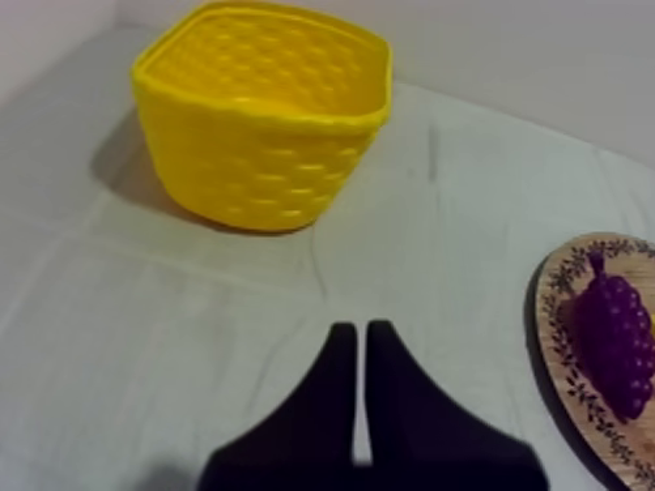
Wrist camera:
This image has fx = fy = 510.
Q: Pick the nearer of the board located at <560, 290> and point <392, 165>.
A: board located at <560, 290>
Q: What's the camera's distance to point <523, 408> (mm)? Number only.
A: 320
Q: Estimate the distance from the camera to point <651, 287>. (Unit: mm) Number only.
A: 443
